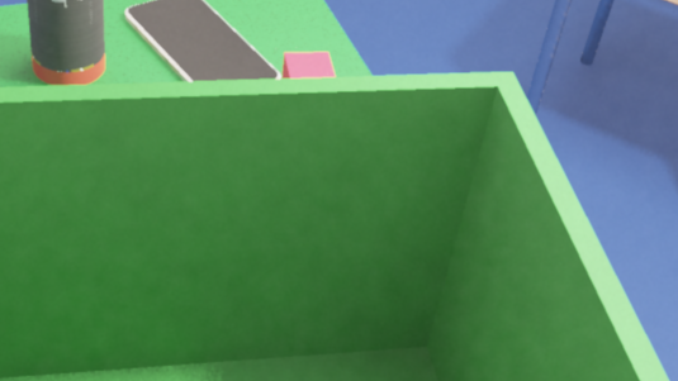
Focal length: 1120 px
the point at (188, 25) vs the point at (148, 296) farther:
point at (188, 25)
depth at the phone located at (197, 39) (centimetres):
96.1
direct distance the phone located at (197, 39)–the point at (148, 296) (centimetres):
35.9
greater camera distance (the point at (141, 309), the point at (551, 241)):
point at (141, 309)
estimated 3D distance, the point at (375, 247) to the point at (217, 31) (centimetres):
37.5
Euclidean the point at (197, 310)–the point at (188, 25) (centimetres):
37.3
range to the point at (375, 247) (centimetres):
66.7
